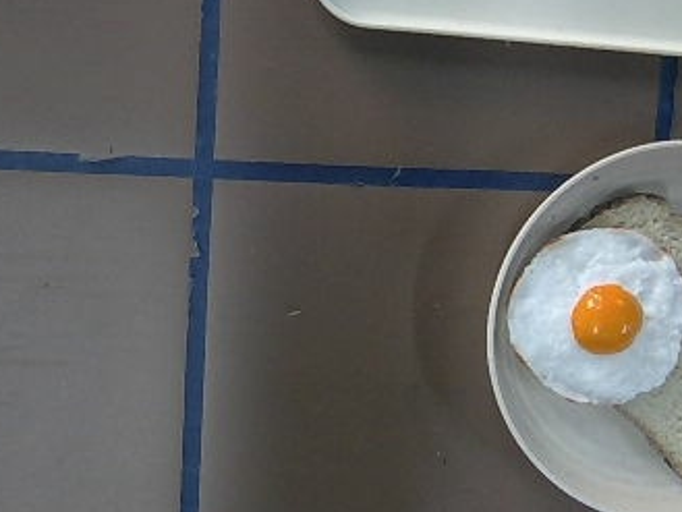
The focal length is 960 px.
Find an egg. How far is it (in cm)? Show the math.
Location: (595, 309)
Opposite edges: (597, 229), (597, 403)
Apparent size = 403 − 229 = 174 px
True size ≈ 8.9 cm
Depth = focal length × true size ÷ apparent size = 960 × 8.9 ÷ 174 = 49.1 cm
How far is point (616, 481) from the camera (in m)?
0.509
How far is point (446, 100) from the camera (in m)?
0.500
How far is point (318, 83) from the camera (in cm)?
49.7
